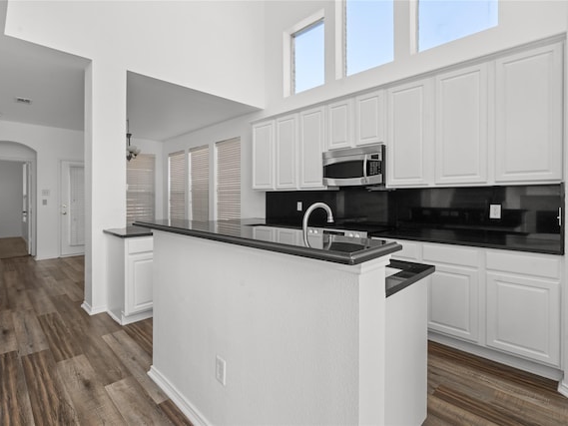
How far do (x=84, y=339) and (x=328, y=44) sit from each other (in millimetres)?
4126

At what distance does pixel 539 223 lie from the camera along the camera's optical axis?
2575 mm

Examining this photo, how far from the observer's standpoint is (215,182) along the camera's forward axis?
6.06 metres

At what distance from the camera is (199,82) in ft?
13.4

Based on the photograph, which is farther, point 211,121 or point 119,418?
point 211,121

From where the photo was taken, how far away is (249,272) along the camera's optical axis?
1.29 m

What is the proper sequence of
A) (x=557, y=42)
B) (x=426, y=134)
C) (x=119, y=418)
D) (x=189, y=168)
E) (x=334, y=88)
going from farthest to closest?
(x=189, y=168)
(x=334, y=88)
(x=426, y=134)
(x=557, y=42)
(x=119, y=418)

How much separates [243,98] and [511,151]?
11.1 feet

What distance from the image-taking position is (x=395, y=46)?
3377 mm

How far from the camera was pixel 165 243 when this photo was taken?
1857 millimetres

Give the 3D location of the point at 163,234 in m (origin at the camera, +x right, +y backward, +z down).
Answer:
(-0.71, -1.87, 0.13)

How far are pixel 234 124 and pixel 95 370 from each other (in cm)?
429

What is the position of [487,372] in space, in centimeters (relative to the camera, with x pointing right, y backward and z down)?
(138, -217, 108)

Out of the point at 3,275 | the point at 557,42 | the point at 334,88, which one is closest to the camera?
the point at 557,42

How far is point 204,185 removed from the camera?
6388 mm

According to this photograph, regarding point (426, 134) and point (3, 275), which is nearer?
point (426, 134)

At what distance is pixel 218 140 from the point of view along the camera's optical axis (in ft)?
19.4

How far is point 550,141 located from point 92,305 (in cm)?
419

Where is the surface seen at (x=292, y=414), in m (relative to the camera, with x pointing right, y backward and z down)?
(0.03, -1.14, 0.72)

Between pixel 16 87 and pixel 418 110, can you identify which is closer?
pixel 418 110

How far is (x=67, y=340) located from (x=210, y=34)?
12.6 ft

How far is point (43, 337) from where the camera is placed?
262cm

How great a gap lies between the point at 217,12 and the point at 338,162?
2674 mm
